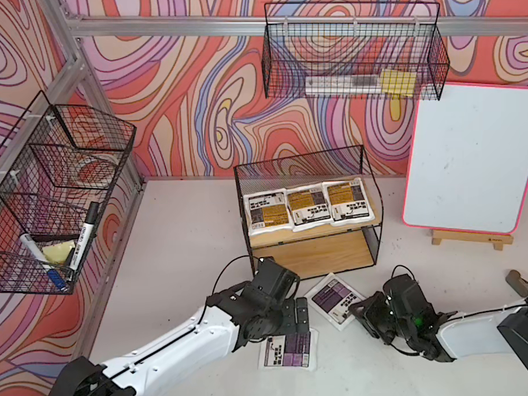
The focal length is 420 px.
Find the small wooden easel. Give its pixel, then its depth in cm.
(497, 240), 103.0 cm
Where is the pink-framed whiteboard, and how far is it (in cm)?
(472, 166), 96.9 cm
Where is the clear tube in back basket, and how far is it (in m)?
(323, 84), 0.831 m
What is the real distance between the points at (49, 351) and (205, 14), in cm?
77.9
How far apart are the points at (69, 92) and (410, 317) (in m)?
0.823
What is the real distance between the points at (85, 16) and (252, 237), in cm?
59.0
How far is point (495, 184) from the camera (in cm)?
101.0
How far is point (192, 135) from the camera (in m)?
1.158
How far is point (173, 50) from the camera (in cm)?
97.5
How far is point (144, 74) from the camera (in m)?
1.011
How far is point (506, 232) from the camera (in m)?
1.033
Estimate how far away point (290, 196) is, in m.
0.944
